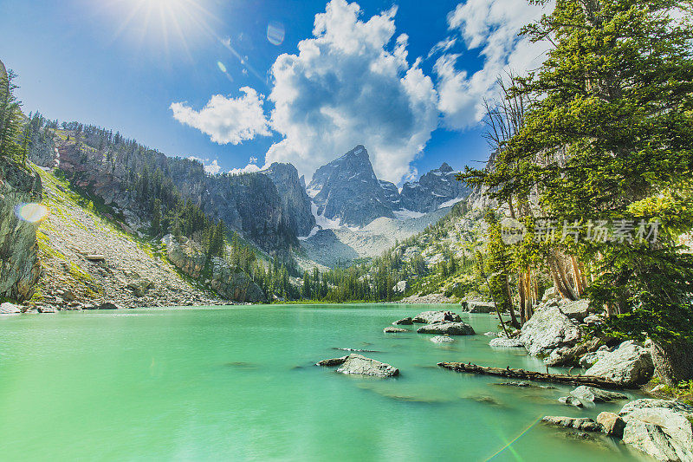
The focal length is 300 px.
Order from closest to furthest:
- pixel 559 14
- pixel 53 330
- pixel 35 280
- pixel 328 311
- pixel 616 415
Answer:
pixel 616 415, pixel 559 14, pixel 53 330, pixel 35 280, pixel 328 311

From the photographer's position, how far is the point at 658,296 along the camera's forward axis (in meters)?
8.80

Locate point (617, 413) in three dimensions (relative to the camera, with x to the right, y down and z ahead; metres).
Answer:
(7.71, 5.18, 8.62)

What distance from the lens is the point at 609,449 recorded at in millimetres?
6703

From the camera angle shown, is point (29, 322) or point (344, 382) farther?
point (29, 322)

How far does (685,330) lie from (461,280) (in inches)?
944

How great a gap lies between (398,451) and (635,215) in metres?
8.61

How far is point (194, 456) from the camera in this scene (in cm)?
685

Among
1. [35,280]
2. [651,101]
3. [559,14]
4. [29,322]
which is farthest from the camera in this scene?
[35,280]

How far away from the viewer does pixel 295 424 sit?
8648 millimetres

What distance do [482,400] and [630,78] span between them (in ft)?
41.5

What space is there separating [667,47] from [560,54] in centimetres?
309

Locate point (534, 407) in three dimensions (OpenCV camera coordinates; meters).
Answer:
(5.94, 5.59, 9.57)

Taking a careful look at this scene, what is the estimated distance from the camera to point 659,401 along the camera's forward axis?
7.52m

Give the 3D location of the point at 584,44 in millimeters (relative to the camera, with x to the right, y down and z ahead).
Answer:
(8269, -6477, 10516)

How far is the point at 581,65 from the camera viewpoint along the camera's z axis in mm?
10680

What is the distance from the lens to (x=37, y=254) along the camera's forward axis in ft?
174

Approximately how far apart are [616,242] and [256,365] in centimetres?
1634

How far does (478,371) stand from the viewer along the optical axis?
14047 mm

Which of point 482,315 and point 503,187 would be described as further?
point 482,315

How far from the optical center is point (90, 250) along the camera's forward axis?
75.3 metres

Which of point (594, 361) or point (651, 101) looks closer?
point (651, 101)

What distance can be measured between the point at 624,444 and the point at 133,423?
1254 centimetres
